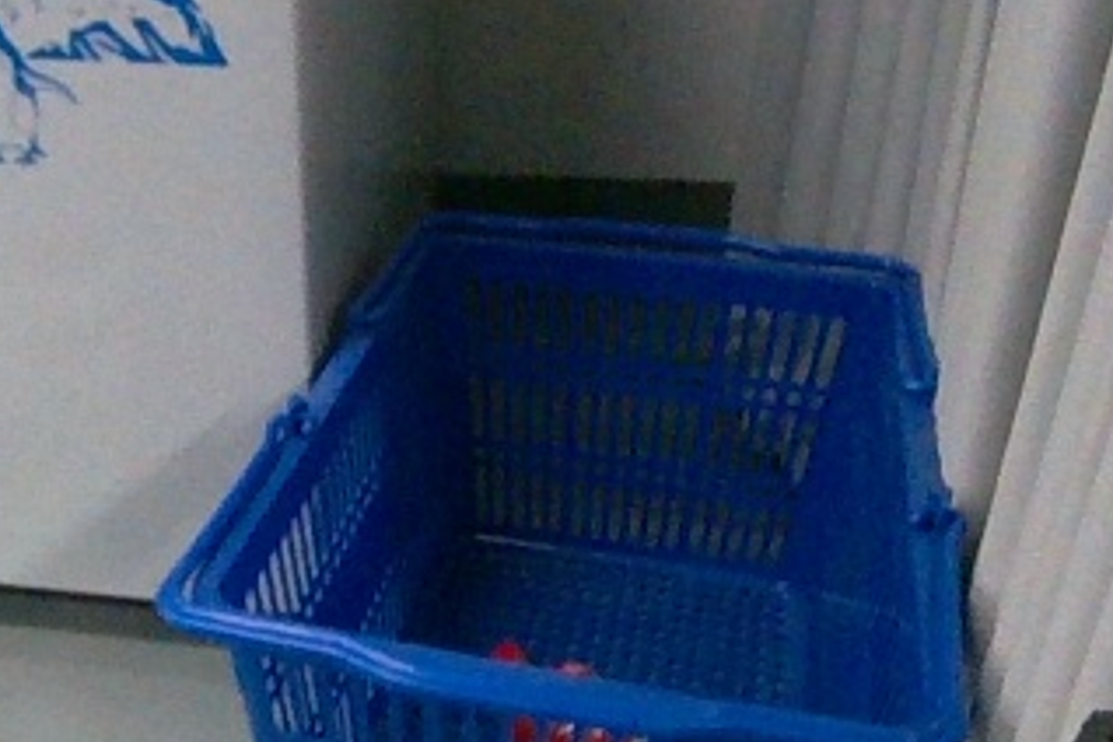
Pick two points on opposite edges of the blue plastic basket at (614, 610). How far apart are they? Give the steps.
Physical size ≈ 34.4 cm
Edge pixels: (221, 505), (963, 682)
Apparent size = √((963 − 221)² + (682 − 505)²) = 763 px
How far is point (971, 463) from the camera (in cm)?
65.5
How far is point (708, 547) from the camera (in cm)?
99.3
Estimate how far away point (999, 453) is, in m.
0.644
